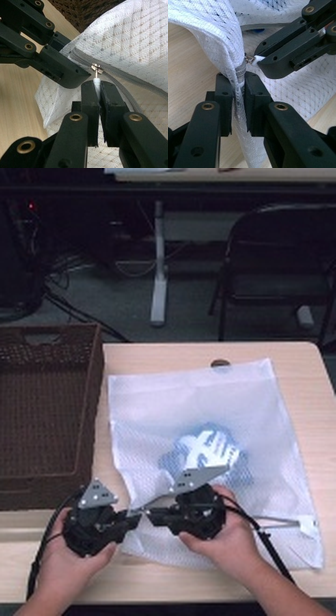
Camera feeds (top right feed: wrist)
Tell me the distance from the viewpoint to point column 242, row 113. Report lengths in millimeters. 98
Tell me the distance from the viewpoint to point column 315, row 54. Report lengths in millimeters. 105
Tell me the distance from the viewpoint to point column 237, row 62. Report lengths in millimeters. 89
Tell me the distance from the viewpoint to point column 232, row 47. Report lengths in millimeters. 84
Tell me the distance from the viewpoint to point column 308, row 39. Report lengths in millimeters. 100
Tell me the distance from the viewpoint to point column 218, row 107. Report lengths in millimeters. 69
